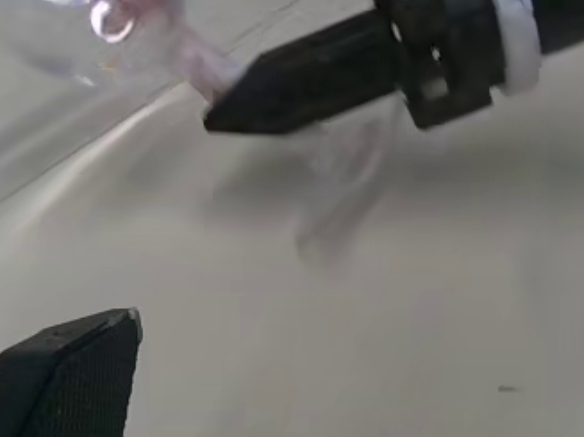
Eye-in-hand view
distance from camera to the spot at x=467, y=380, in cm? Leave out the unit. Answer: 22.3
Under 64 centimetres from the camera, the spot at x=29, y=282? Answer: Yes
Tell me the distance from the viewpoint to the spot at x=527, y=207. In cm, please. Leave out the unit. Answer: 29.6
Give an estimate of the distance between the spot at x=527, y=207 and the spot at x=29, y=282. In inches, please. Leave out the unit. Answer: 8.0
